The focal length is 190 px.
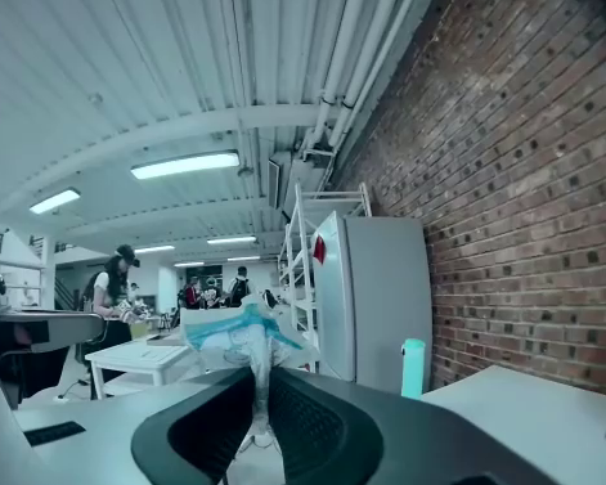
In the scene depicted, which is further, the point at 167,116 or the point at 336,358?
the point at 167,116

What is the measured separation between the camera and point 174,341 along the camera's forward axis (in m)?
1.018

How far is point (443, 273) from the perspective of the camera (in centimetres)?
98.8

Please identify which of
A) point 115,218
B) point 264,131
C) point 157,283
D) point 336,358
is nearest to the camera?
point 336,358

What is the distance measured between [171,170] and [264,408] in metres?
2.298

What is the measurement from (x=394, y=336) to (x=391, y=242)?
1.567 feet

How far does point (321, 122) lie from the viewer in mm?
1574

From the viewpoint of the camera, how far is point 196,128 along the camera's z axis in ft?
5.146

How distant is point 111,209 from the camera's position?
253.1cm

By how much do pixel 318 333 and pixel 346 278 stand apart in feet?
1.953

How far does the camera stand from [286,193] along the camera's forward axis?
2.909 meters

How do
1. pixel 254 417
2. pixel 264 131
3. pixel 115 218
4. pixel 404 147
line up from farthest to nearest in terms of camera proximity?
pixel 115 218, pixel 264 131, pixel 404 147, pixel 254 417

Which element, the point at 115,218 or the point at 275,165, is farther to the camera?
the point at 115,218

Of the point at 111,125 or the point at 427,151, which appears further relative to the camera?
the point at 111,125

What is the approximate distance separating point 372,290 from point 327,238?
14.19 inches

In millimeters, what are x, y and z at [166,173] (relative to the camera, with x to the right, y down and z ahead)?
(-1415, -800, 1742)

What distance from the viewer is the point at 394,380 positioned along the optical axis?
2.757 feet

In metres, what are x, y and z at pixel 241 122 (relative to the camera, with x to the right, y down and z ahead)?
(-0.529, -1.134, 1.643)

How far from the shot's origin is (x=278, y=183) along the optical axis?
258.8cm

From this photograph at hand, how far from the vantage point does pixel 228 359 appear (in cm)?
9.1

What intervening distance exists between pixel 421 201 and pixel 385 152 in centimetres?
54.9

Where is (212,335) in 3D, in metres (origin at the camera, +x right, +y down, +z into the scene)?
(-0.050, 0.052, 0.093)

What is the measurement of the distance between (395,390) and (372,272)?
0.647 m
